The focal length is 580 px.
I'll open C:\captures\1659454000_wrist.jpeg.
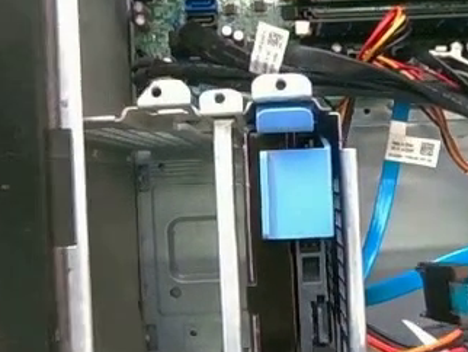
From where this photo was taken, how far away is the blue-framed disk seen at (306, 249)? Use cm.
17cm
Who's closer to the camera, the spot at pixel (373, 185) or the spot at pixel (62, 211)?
the spot at pixel (62, 211)
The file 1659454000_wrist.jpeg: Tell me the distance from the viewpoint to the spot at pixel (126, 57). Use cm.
30cm
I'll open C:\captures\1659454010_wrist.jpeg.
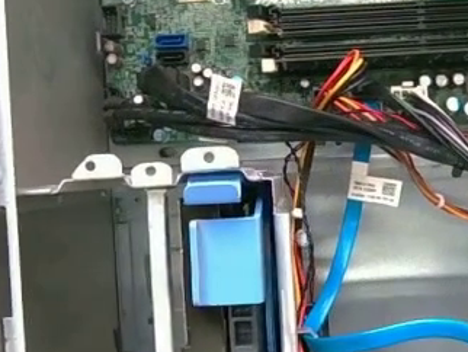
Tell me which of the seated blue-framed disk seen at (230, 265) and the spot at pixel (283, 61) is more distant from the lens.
the spot at pixel (283, 61)
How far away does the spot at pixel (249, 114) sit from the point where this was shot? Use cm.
24cm
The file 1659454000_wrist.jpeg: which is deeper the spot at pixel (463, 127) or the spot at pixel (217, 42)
the spot at pixel (463, 127)
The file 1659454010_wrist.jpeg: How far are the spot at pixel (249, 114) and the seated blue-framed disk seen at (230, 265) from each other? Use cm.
9cm
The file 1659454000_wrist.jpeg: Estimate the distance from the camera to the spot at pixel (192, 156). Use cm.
32cm
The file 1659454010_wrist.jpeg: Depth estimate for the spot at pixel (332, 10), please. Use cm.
30cm
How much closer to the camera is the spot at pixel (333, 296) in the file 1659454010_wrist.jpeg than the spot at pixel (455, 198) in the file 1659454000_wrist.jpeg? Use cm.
5cm
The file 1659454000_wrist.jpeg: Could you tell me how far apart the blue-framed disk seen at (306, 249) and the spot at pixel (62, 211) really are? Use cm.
7cm
